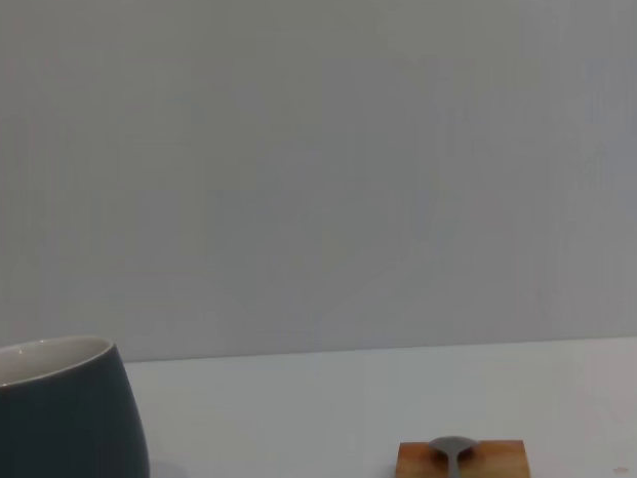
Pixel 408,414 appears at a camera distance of 403 millimetres.
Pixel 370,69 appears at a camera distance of 500 millimetres.
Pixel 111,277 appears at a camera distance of 572 millimetres.
